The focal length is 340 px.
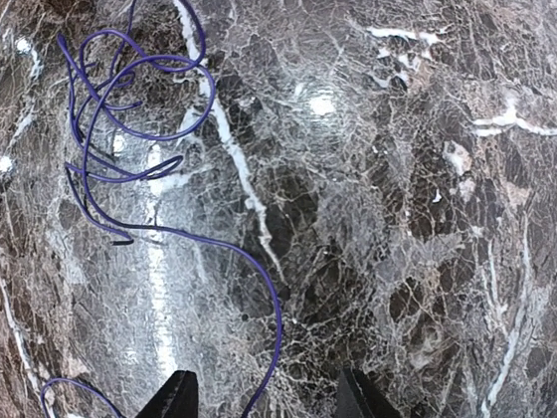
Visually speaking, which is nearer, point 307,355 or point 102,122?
point 307,355

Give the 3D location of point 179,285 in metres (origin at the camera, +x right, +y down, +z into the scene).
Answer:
(-0.045, 0.035, 0.150)

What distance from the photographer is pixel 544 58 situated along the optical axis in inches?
5.69

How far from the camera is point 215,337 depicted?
0.14 m

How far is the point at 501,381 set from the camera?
127mm

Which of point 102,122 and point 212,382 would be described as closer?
point 212,382

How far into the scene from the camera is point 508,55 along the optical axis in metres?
0.15

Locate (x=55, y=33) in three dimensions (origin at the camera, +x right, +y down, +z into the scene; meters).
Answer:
(-0.156, -0.125, 0.182)

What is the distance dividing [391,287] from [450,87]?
0.10m

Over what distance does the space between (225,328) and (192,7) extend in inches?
6.87

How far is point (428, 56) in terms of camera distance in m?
0.15

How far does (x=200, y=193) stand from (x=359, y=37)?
0.11 meters

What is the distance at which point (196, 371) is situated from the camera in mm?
143

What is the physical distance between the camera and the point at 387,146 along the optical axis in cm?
14.8

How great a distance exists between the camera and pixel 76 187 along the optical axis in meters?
0.16

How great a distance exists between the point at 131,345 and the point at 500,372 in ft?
0.60

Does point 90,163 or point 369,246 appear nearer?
point 369,246

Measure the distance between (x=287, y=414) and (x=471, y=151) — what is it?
149mm

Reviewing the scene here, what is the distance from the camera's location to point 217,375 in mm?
142

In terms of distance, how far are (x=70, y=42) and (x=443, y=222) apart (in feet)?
0.80

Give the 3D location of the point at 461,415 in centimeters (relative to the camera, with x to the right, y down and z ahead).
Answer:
(8.9, 9.8, 12.7)
